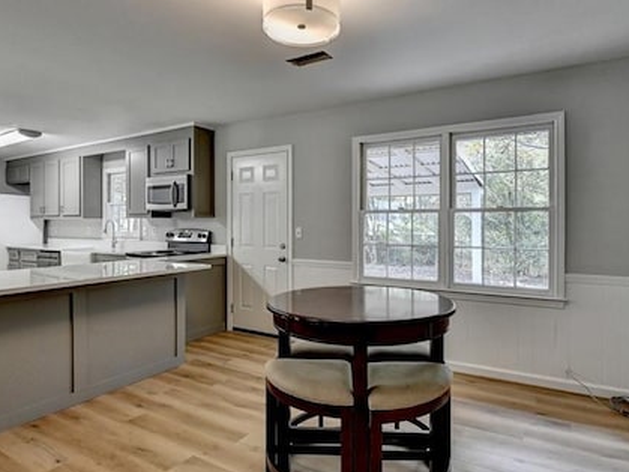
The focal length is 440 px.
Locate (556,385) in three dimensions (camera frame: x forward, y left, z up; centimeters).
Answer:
(323, -178, -110)

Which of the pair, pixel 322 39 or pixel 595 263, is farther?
pixel 595 263

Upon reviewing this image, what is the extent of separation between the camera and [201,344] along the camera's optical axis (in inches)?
177

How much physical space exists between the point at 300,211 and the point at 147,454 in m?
2.67

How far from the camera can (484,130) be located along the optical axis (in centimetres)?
344

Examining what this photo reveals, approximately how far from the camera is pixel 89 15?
2.39 m

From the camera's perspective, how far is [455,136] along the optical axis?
141 inches

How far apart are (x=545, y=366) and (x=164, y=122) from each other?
172 inches

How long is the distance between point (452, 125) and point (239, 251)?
8.77 feet

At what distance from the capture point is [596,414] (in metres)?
2.83

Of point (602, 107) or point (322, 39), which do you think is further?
point (602, 107)

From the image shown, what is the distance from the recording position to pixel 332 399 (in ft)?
5.52

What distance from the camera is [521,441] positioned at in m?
2.50

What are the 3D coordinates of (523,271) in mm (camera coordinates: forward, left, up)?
(3345, -1601, -267)

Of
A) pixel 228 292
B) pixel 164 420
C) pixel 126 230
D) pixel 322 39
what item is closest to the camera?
pixel 322 39

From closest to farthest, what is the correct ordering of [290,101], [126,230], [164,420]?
[164,420] → [290,101] → [126,230]

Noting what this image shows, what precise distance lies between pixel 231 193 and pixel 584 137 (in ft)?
11.4

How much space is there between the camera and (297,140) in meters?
4.51

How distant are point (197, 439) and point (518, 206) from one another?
2740mm

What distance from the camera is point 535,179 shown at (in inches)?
129

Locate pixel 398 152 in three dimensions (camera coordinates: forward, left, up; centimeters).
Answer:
(390, -76, 75)

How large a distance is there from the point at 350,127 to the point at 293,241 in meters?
1.30

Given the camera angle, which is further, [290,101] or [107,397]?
[290,101]
